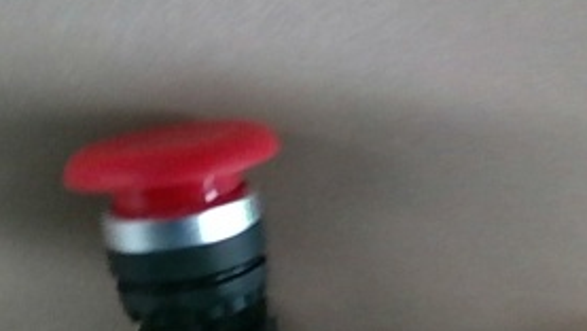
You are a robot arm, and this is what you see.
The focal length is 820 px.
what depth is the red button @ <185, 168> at Depth: 144 millimeters.
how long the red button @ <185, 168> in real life Approximately 38 millimeters.
